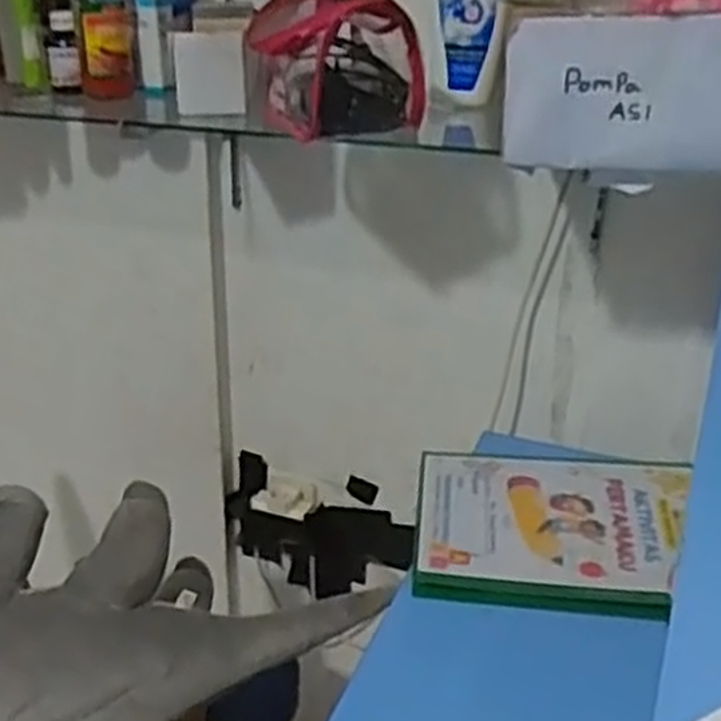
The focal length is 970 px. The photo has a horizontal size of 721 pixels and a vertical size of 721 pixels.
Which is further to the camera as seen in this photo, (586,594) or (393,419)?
(393,419)

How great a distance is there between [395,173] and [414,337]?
0.228 meters

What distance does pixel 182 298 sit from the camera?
4.639 feet

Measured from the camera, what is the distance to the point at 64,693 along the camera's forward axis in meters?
0.984

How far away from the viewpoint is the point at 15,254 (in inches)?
60.11

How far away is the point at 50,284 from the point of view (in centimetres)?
151.1

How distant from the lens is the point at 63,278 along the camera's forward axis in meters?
1.495

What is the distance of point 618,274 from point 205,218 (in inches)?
21.72

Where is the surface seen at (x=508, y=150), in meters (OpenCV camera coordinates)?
(0.123, -0.176, 0.869)

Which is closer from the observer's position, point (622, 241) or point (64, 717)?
point (64, 717)

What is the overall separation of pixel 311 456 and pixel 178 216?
0.400 metres

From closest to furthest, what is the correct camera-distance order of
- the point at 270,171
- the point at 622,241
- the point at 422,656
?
the point at 422,656
the point at 622,241
the point at 270,171

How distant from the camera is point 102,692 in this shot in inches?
38.35

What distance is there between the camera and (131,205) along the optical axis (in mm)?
1398

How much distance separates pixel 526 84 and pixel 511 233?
39.3 centimetres

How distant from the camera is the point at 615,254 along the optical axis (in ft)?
3.921

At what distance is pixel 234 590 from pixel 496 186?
75.9 centimetres

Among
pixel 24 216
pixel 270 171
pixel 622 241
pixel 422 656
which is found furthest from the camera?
pixel 24 216

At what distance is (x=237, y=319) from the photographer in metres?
1.419

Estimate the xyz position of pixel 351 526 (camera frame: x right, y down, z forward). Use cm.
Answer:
(-1.5, 25.0, 145.5)

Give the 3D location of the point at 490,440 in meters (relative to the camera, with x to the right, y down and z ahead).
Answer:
(0.161, 0.102, 1.241)

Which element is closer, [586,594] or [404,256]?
[586,594]

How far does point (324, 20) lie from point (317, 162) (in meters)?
0.392
